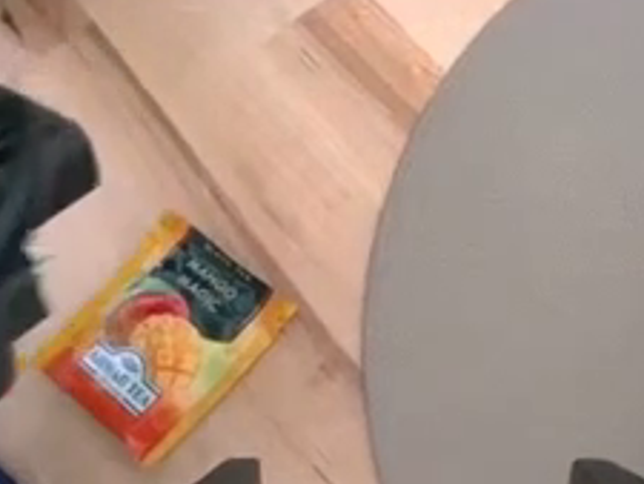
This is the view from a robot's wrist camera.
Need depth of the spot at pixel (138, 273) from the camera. 13.4 in from the camera.
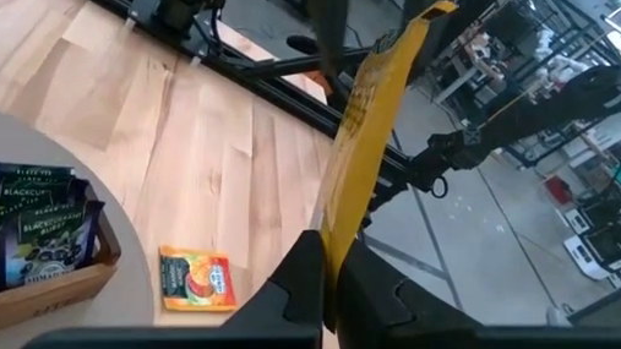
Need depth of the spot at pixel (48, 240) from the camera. 10.1 in from the camera.
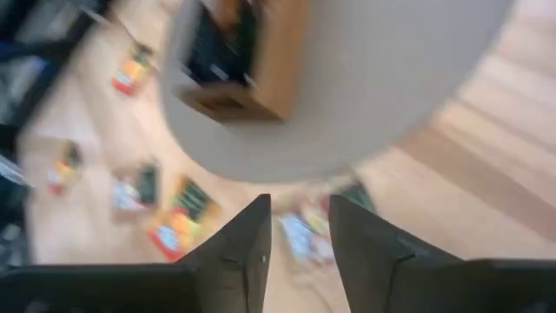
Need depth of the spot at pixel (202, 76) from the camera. 8.4 in from the camera.
